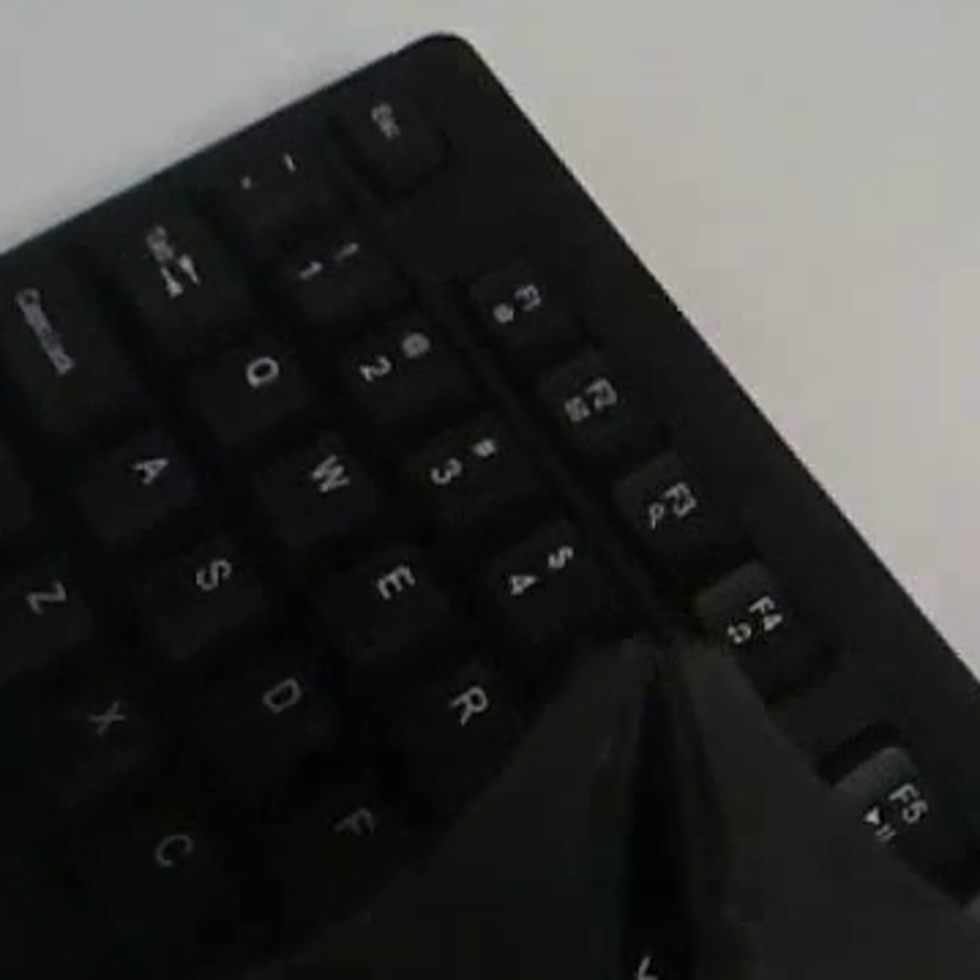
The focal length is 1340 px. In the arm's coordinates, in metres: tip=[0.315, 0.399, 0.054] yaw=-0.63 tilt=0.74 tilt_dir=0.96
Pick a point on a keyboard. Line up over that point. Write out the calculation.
Keyboard: pixel (200, 539)
Where the gripper would land: (640, 861)
Offset right in the image ≈ -0.058 m
Offset up in the image ≈ 0.039 m
Image right, in the arm's axes = (cos(yaw), sin(yaw)) = (cos(-0.63), sin(-0.63)) = (0.808, -0.589)
Image up, in the arm's axes = (-sin(yaw), cos(yaw)) = (0.589, 0.808)
Move = offset right × image right + offset up × image up = -0.058 × (0.808, -0.589) + 0.039 × (0.589, 0.808) = (-0.024, 0.066) m
New position = tip + move = (0.315, 0.399) + (-0.024, 0.066) = (0.291, 0.465) m
Distance to move = √((-0.024)² + 0.066²) = 0.070 m
Lined up to begin with (within 0.02 m)? 0.070 ≥ 0.02, so no
